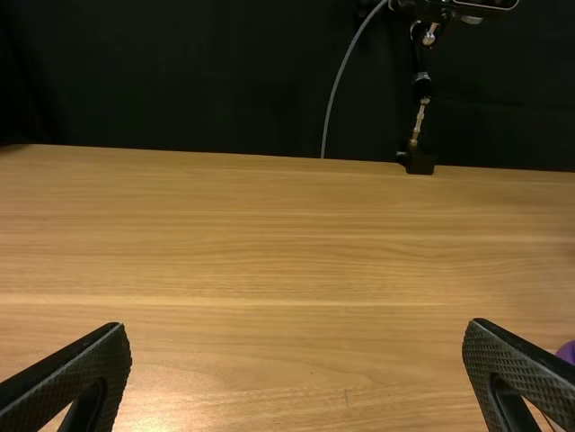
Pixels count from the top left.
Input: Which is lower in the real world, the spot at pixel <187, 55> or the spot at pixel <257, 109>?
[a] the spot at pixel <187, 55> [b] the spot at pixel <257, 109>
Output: b
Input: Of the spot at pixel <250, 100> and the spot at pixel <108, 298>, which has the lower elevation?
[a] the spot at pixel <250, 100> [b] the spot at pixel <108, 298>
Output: b
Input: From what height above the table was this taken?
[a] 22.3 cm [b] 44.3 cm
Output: a
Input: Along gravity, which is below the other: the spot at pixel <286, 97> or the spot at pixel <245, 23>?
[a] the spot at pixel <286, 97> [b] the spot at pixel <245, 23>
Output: a
